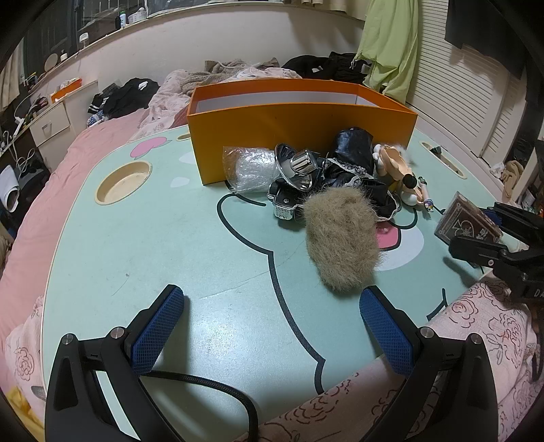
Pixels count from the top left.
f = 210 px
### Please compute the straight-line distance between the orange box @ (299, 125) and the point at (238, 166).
5.9 cm

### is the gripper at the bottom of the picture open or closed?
it's open, with its two blue-padded fingers spread apart.

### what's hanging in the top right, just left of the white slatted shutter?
it's a light green piece of cloth, maybe a towel or a garment.

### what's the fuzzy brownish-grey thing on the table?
it looks like a small furry cylinder, kind of like a fluffy toy or pouf.

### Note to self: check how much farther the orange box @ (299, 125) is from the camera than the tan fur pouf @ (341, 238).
5.3 cm

